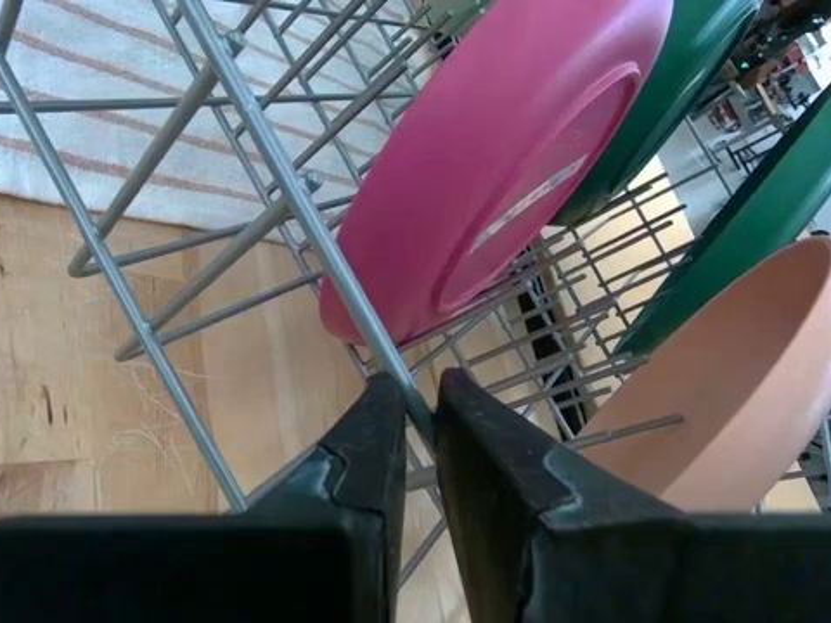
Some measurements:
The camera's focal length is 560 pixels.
Operator: camera to the green plate at (767, 213) distance pls
Use cm. Tell me briefly.
Robot: Looking through the camera, the green plate at (767, 213) is about 33.0cm away.
Operator: For alignment with the green plate at (767, 213), is a rightward move of the end effector required? Write 1 for yes and 0 for no.
Robot: 1
